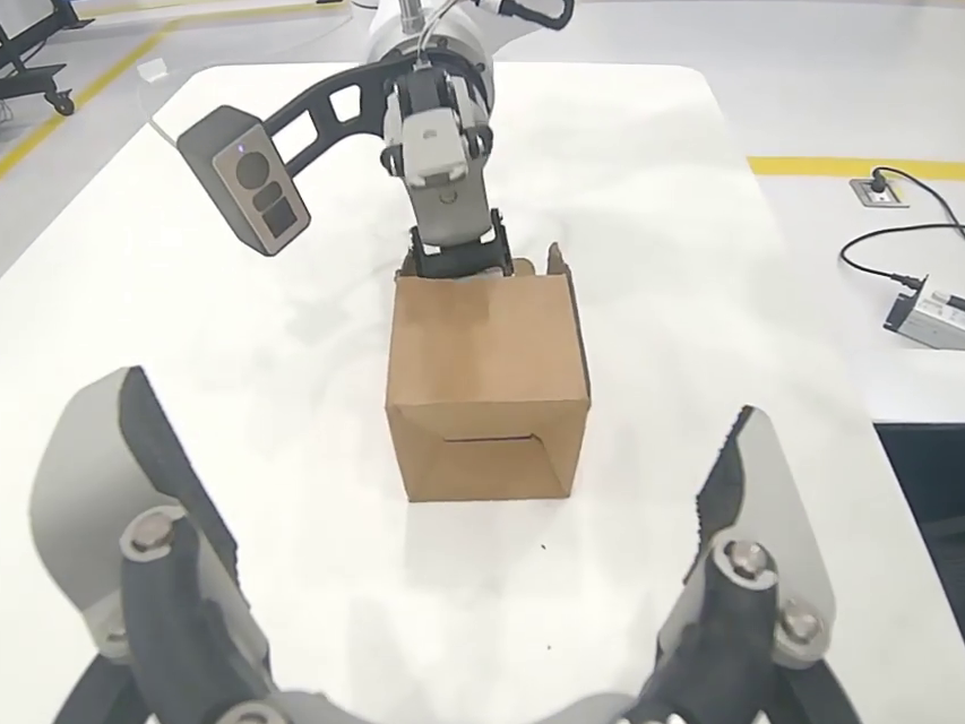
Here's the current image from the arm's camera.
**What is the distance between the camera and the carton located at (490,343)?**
Roughly 22.9 cm.

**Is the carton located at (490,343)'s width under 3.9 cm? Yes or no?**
No.

